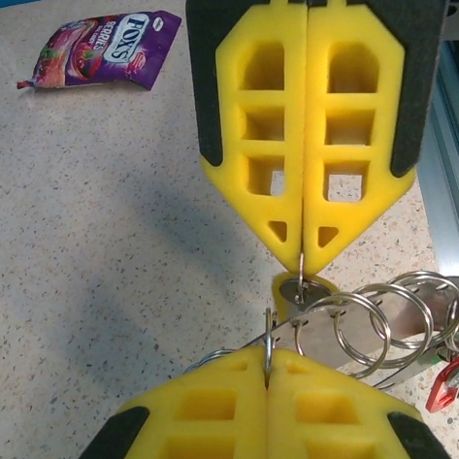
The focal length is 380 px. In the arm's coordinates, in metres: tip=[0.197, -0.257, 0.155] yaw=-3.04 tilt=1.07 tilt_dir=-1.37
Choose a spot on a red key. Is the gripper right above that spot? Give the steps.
Red key: at (445, 380)
Where the gripper would land: (315, 433)
Error right in the image: about 0.056 m
Error up in the image: about 0.009 m
Image right, in the arm's axes = (cos(yaw), sin(yaw)) = (cos(-3.04), sin(-3.04)) = (-0.995, -0.101)
Image up, in the arm's axes = (-sin(yaw), cos(yaw)) = (0.101, -0.995)
Move = error right * image right + error up * image up = 0.056 * (-0.995, -0.101) + 0.009 * (0.101, -0.995) = (-0.055, -0.015) m
Goal = tip + move = (0.197, -0.257) + (-0.055, -0.015) = (0.142, -0.272) m
Length of the move = sqrt((-0.055)^2 + (-0.015)^2) = 0.057 m
Lined up (within 0.02 m)? 0.057 >= 0.02, so no
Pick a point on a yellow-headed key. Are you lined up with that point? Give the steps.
Yellow-headed key: at (285, 292)
Where the gripper would land: (315, 433)
Error right in the image: about 0.004 m
Error up in the image: about 0.025 m
Image right, in the arm's axes = (cos(yaw), sin(yaw)) = (cos(-3.04), sin(-3.04)) = (-0.995, -0.101)
Image up, in the arm's axes = (-sin(yaw), cos(yaw)) = (0.101, -0.995)
Move = error right * image right + error up * image up = 0.004 * (-0.995, -0.101) + 0.025 * (0.101, -0.995) = (-0.001, -0.025) m
Goal = tip + move = (0.197, -0.257) + (-0.001, -0.025) = (0.196, -0.282) m
Length of the move = sqrt((-0.001)^2 + (-0.025)^2) = 0.025 m
Lined up (within 0.02 m)? 0.025 >= 0.02, so no
